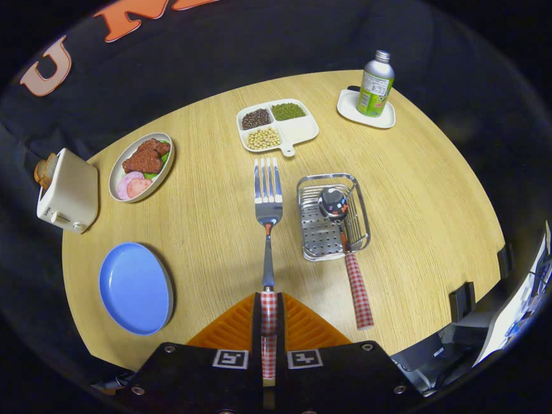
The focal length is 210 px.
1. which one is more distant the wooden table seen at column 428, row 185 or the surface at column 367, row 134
the surface at column 367, row 134
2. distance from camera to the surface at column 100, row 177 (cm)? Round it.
46 centimeters
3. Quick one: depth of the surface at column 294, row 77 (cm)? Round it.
50 centimeters
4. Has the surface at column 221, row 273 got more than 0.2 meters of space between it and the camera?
yep
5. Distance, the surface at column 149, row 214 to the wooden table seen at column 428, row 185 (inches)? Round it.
22 inches
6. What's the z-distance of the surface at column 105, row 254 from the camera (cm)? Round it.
35 centimeters
